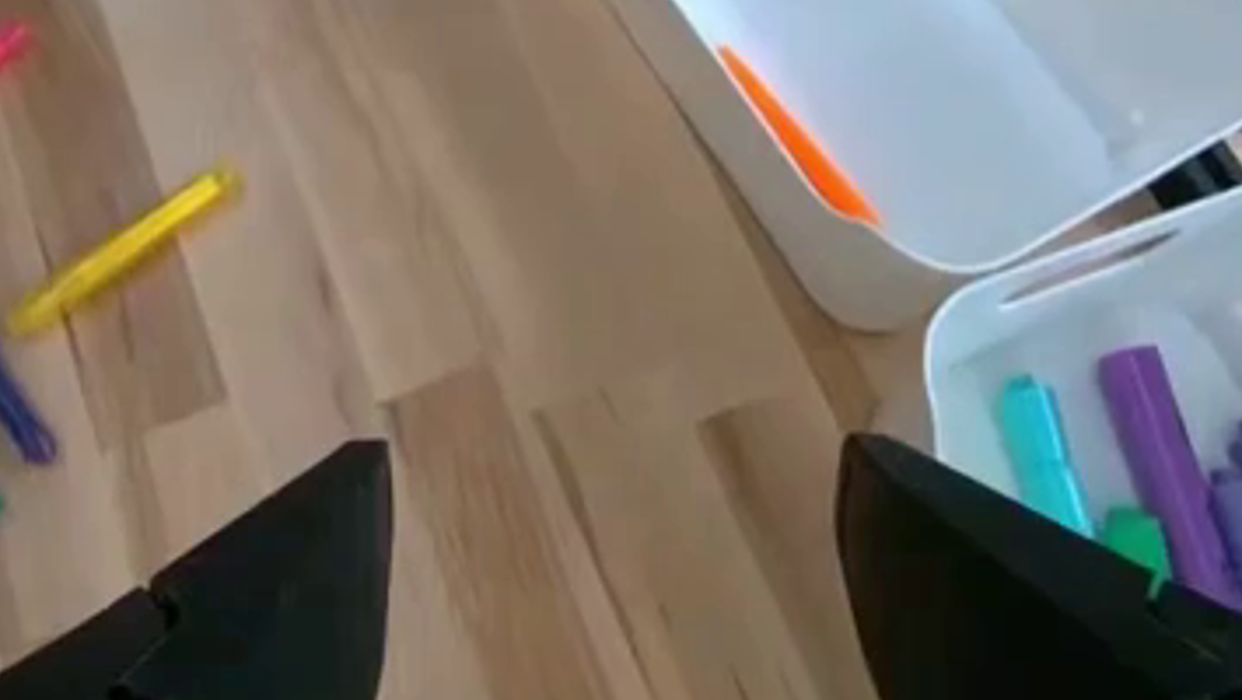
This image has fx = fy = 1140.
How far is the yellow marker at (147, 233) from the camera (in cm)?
36.7
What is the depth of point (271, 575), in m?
0.076
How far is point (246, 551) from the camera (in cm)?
8.1
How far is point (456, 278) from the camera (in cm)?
37.8
